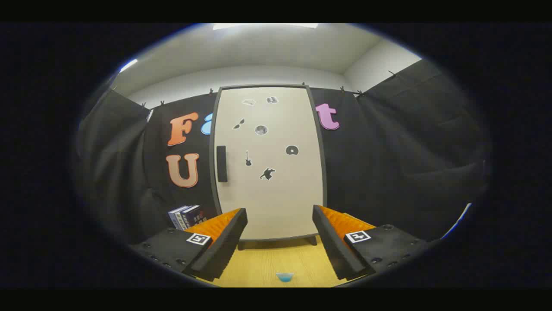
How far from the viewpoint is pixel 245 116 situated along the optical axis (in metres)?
0.465

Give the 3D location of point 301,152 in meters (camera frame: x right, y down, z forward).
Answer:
(0.075, -0.035, 0.472)

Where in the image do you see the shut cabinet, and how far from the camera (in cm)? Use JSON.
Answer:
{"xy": [269, 162], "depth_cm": 45.8}

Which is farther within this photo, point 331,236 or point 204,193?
point 204,193

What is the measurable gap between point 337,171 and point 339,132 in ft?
1.147

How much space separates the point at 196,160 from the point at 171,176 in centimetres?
30.0

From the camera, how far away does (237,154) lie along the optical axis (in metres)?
0.449

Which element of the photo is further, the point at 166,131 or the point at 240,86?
the point at 166,131

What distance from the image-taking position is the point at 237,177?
1.453 ft

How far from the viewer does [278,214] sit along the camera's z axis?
448 millimetres

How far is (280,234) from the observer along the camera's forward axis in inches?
17.45

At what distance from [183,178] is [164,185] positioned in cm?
24.9

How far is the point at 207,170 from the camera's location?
0.907m

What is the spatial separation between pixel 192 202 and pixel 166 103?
1093 mm

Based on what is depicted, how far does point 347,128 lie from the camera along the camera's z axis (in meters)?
1.047

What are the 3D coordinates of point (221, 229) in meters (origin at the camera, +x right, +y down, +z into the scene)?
(-0.047, 0.064, 0.096)

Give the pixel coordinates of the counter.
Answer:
[267, 263]

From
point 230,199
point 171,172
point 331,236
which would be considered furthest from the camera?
point 171,172

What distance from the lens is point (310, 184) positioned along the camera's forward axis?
465 mm
